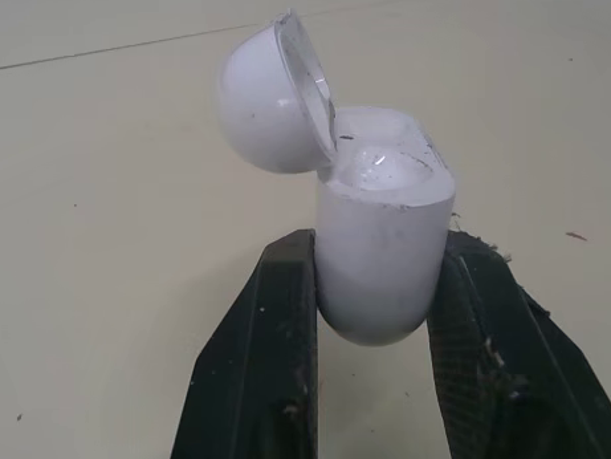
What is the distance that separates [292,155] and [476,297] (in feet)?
0.106

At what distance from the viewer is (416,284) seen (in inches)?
3.06

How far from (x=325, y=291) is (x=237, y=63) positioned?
0.037 m

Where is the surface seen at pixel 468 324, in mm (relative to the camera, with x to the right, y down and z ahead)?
(21, 12, 68)

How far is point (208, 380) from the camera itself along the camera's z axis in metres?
0.065

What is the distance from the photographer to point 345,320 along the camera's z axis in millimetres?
82

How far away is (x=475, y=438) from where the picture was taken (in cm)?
6.7

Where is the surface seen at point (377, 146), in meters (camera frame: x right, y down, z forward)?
(0.011, -0.013, 0.078)

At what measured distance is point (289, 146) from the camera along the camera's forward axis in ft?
0.243

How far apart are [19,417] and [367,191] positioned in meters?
0.105

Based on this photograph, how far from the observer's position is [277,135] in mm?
73

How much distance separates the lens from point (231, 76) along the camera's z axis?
7.3 centimetres

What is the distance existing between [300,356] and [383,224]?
0.021m

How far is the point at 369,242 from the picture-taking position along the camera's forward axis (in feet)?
0.242

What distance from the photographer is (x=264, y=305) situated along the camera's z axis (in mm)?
70

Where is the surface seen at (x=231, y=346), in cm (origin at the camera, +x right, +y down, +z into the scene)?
(-0.9, 1.5, 6.7)

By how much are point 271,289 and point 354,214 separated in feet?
0.051
